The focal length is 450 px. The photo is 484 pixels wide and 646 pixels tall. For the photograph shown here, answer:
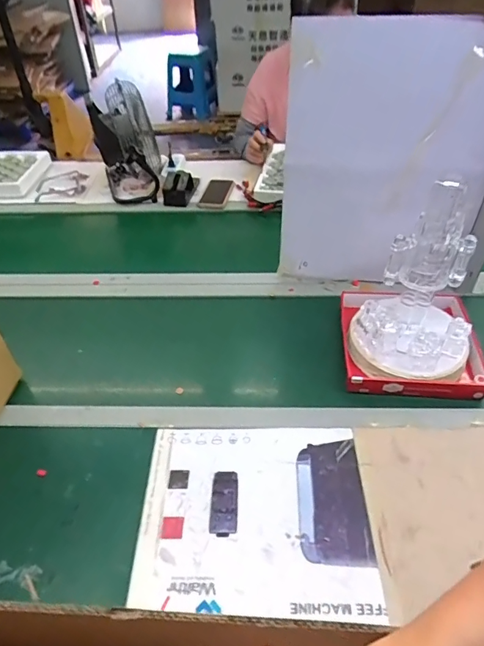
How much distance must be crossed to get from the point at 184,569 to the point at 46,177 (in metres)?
1.258

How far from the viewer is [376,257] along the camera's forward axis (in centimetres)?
93.4

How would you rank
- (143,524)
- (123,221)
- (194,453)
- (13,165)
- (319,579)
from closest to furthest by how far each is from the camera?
(319,579), (143,524), (194,453), (123,221), (13,165)

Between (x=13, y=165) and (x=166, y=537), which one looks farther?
(x=13, y=165)

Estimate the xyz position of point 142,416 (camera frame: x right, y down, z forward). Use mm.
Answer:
(-169, 159, 766)

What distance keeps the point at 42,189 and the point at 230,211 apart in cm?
60.9

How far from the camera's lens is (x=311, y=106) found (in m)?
1.034

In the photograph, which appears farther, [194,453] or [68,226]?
[68,226]

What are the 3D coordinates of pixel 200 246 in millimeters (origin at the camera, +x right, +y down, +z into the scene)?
(-116, -214, 1272)

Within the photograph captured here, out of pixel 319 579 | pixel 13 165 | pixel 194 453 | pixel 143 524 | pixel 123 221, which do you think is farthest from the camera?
pixel 13 165

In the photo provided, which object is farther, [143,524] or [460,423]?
[460,423]

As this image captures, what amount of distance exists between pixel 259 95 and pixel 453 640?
4.965ft

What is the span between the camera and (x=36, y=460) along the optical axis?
720 mm

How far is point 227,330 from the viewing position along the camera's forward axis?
3.428 feet

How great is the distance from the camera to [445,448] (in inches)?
27.74

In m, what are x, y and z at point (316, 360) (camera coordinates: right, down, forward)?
(0.170, 0.086, 1.034)

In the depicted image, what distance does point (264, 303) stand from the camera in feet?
3.236

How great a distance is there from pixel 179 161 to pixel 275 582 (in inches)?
51.23

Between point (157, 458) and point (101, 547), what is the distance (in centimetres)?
14.5

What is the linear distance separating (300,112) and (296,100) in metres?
0.040

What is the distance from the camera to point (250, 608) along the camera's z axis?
0.561 metres

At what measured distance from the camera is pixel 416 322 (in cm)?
83.2

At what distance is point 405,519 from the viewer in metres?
0.631
